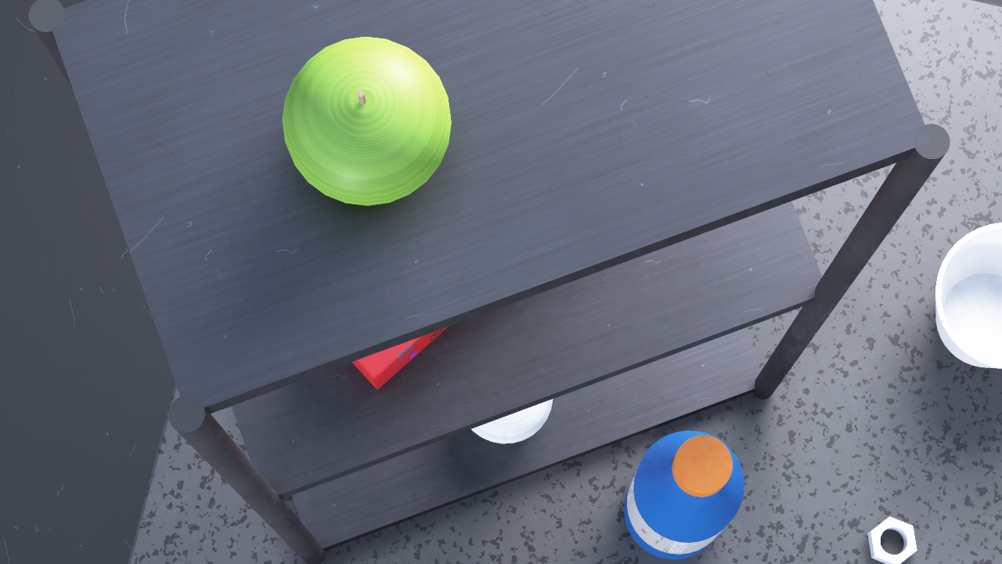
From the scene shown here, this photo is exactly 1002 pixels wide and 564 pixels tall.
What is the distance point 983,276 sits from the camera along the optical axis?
1517 mm

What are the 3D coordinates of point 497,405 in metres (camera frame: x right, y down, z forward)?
(-0.002, 0.060, 1.191)

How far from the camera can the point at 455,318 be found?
2.966 feet

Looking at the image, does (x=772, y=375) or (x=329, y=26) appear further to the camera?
(x=772, y=375)

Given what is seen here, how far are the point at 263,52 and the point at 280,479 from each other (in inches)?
12.68

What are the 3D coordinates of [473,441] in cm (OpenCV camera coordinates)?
(-1.6, 9.6, 148.6)

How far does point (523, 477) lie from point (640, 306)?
1.053ft

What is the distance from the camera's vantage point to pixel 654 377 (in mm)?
1493

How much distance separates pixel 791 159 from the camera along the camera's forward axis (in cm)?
91.0

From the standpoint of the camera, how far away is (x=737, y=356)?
58.87 inches

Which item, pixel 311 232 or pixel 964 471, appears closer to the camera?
pixel 311 232

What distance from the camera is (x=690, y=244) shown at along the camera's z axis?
1.21 metres

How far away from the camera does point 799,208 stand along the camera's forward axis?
60.24 inches

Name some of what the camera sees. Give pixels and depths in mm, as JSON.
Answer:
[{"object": "nut", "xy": [906, 535], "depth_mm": 1478}]

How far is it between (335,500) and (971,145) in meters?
0.45

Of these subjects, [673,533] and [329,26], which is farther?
[673,533]

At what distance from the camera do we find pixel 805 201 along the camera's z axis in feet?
5.02

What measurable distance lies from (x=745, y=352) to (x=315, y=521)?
0.28 metres
